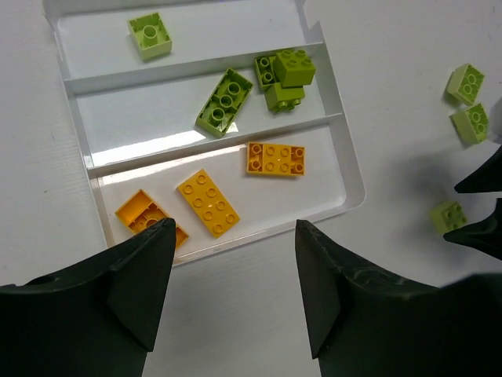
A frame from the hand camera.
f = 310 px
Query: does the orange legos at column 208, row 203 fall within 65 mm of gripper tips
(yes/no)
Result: No
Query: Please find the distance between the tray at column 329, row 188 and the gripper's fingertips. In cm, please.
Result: 23.4 cm
